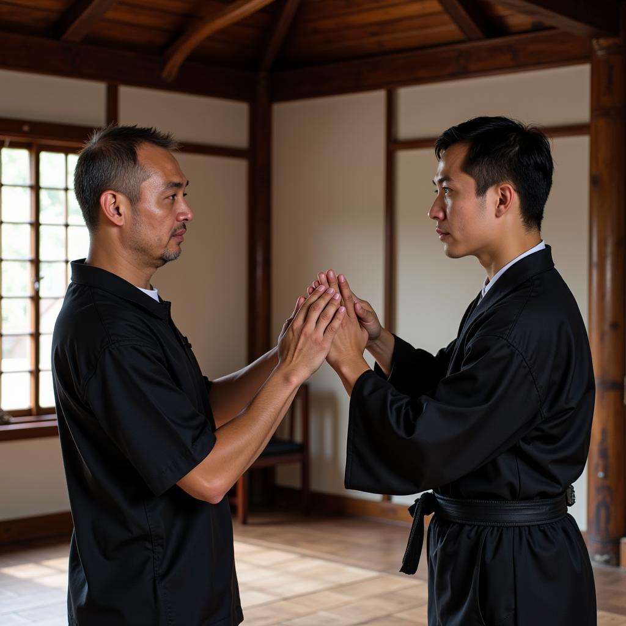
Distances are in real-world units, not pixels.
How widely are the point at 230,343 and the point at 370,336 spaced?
396 centimetres

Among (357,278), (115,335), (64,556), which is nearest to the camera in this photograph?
(115,335)

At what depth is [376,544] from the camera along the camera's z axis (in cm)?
535

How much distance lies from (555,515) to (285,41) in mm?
4889

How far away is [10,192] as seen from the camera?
5.48 m

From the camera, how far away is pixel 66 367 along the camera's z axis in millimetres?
1889

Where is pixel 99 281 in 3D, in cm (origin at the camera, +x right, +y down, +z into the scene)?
(-43, -6, 195)

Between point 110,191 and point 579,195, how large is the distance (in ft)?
11.8

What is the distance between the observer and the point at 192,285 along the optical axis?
620 cm

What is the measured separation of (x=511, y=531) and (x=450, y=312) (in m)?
3.64

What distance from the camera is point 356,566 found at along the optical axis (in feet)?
16.1

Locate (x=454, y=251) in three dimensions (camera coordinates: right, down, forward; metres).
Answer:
(0.32, -0.14, 2.17)

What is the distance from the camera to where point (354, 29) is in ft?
19.5

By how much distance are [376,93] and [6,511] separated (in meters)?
3.29

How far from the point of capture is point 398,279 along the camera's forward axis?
5.88 metres

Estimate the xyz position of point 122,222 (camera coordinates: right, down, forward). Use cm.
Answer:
(-40, -19, 203)

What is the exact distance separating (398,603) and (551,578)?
7.77ft

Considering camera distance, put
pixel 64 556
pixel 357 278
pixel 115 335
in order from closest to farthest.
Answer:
pixel 115 335, pixel 64 556, pixel 357 278

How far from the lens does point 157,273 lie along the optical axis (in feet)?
19.4

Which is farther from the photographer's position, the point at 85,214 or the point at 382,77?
the point at 382,77

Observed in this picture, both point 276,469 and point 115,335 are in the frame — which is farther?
point 276,469

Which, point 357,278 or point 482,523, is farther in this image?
point 357,278

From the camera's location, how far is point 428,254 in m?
5.70
